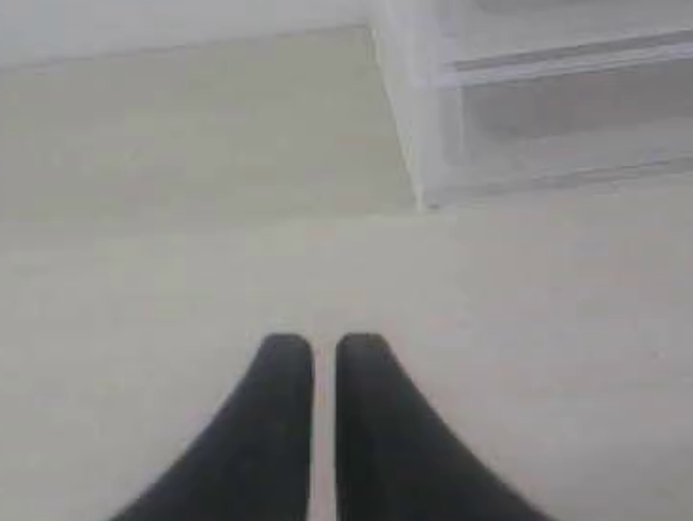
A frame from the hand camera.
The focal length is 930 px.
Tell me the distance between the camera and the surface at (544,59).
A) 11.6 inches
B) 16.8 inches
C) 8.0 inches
B
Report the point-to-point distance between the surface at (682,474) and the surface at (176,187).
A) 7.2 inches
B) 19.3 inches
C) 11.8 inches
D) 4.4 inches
C
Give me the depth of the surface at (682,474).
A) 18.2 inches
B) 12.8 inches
B
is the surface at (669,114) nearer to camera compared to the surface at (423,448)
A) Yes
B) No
B
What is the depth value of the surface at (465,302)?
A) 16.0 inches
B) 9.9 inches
A
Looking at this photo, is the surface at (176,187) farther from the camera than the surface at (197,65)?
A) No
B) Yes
A
